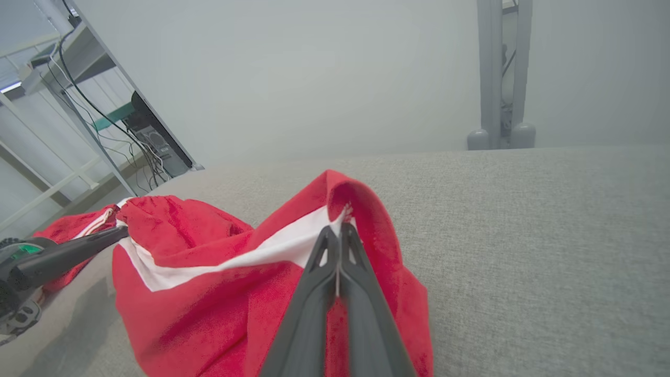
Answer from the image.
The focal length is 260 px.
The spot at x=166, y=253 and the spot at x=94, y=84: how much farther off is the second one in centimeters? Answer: 182.0 cm
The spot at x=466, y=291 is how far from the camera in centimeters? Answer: 14.8 cm
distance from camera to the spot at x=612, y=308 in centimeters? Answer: 11.8 cm
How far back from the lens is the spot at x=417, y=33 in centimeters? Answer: 44.0 cm
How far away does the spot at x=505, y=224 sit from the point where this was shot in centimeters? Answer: 17.6 cm
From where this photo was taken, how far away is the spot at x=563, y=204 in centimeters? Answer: 17.4 cm
